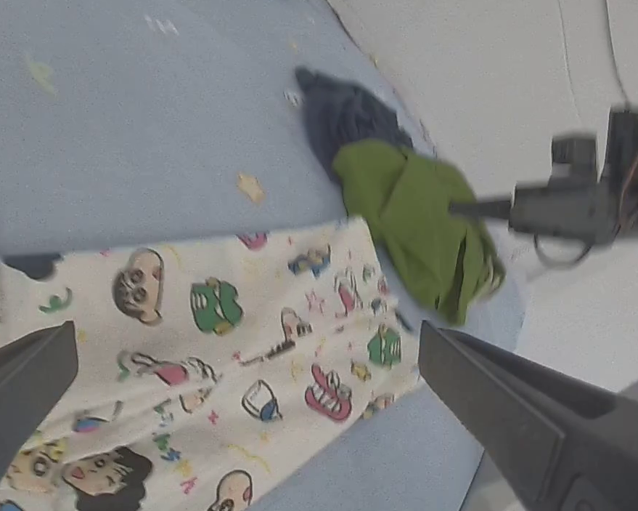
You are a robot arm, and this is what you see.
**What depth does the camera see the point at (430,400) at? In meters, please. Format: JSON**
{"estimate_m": 0.453}

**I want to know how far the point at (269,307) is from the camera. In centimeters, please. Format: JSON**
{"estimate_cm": 31.1}

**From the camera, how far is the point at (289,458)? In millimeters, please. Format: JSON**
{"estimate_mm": 269}

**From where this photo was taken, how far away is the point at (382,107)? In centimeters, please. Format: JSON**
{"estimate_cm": 69.6}

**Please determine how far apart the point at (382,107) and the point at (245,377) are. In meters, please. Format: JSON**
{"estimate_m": 0.592}

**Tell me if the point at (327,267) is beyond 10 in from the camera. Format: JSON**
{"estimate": true}

